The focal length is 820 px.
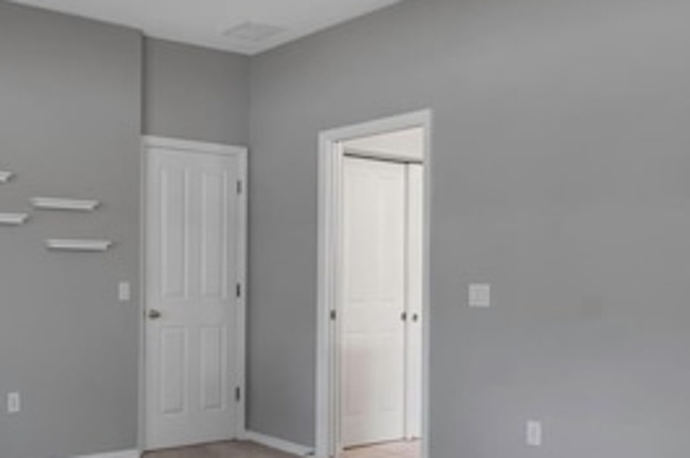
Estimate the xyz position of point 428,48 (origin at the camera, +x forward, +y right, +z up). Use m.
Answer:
(4.70, 0.41, 0.97)

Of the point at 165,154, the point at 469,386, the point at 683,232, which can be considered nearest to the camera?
the point at 683,232

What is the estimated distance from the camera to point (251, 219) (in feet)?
18.6

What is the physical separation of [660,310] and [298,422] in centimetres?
241

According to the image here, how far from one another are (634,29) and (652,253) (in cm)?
98

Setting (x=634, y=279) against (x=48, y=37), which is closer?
(x=634, y=279)

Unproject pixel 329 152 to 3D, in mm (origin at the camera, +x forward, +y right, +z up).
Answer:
(5229, -128, 472)

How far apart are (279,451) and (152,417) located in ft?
2.81

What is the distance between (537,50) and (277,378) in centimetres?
259

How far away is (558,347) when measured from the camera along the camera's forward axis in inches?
160

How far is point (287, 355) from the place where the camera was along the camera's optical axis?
17.7 ft

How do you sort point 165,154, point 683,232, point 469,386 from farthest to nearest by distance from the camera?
1. point 165,154
2. point 469,386
3. point 683,232

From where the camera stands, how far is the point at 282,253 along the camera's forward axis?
547cm

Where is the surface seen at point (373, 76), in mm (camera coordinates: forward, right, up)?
(4975, 131, 881)

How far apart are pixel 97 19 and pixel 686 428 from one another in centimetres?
372

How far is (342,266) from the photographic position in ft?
17.6

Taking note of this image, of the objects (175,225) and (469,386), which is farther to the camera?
(175,225)

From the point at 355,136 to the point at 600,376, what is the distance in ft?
6.59

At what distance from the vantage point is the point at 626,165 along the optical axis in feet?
12.9

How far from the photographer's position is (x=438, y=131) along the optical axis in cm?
462

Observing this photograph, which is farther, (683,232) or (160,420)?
(160,420)

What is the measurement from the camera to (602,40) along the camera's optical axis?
13.2ft

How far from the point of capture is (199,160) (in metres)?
5.44
